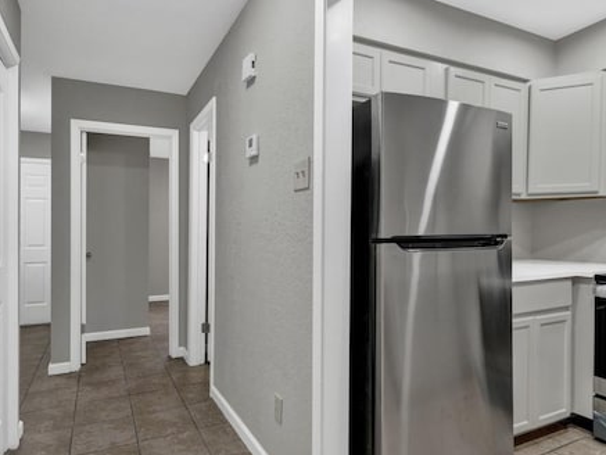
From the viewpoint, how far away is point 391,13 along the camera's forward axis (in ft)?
7.47

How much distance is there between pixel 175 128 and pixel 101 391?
2.26 meters

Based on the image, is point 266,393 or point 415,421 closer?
point 415,421

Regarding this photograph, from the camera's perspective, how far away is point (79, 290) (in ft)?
10.6

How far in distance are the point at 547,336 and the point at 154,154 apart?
559 cm

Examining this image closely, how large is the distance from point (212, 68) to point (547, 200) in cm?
259

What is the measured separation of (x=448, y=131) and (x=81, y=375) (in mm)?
3210

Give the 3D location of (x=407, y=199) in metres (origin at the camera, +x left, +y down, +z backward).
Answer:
(-0.38, -0.10, -1.52)

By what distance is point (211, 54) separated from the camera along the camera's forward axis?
2.88m

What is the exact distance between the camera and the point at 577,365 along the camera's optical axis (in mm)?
2434

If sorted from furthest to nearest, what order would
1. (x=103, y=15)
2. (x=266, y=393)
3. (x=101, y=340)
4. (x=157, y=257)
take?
1. (x=157, y=257)
2. (x=101, y=340)
3. (x=103, y=15)
4. (x=266, y=393)

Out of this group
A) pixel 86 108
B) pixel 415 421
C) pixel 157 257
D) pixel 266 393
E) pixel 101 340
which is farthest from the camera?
pixel 157 257

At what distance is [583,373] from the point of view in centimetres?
241

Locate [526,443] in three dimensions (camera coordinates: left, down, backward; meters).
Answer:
(-1.20, 1.17, -2.29)

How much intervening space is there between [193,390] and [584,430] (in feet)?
8.07

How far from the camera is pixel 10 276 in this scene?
6.59 feet

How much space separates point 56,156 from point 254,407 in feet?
8.29

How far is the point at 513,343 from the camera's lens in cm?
218

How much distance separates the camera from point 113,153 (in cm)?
413

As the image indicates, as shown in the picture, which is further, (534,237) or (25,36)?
(534,237)

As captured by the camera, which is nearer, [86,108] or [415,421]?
[415,421]

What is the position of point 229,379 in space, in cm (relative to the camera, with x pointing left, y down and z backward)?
(47, 95, -251)

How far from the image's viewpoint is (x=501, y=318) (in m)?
1.77
